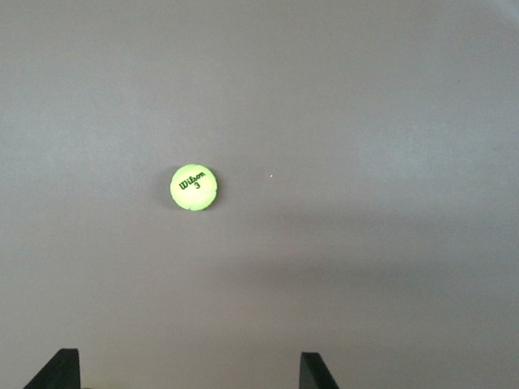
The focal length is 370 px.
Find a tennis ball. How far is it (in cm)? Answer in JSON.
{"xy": [193, 186], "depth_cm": 53.2}
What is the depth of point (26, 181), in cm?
58.8
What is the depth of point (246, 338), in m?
0.630
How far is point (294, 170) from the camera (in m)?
0.590
